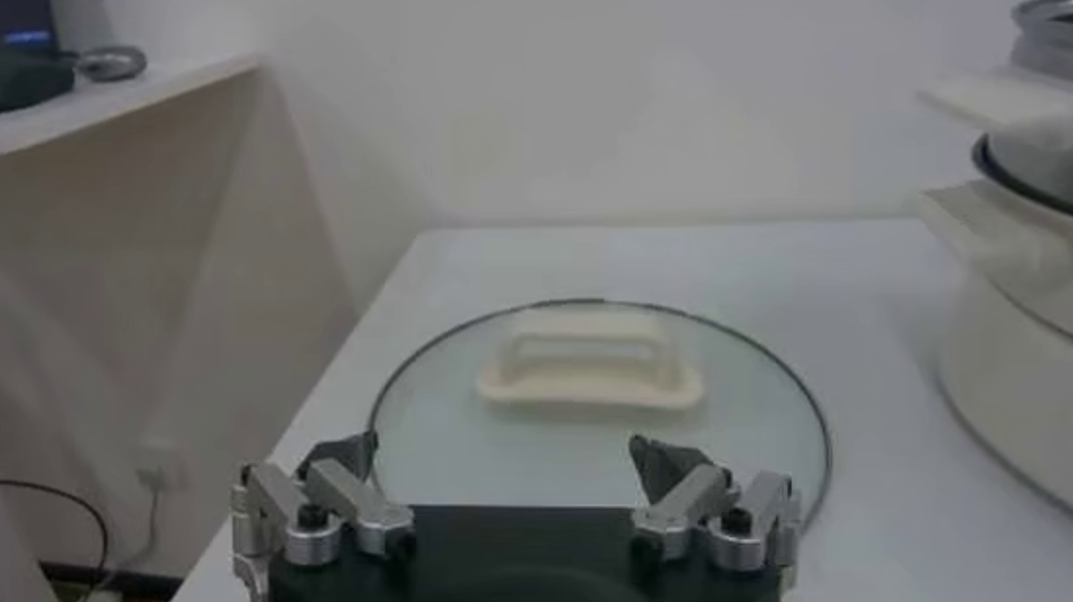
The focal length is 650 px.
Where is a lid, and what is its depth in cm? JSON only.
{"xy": [472, 450], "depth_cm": 40.0}
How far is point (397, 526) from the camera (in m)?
0.147
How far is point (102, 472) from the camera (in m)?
1.114
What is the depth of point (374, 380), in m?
0.477
